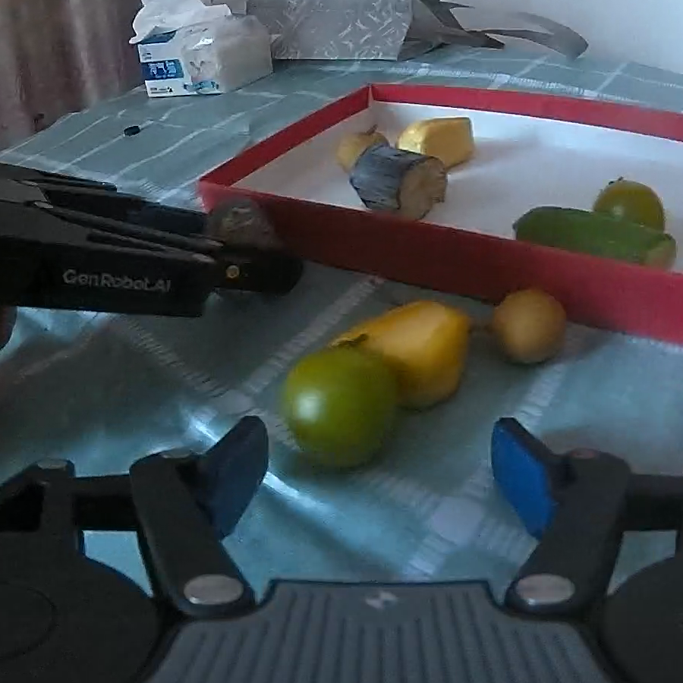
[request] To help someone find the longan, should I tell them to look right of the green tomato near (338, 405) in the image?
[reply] yes
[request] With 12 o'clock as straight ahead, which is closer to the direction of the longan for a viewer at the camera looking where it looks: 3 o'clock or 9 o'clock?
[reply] 3 o'clock
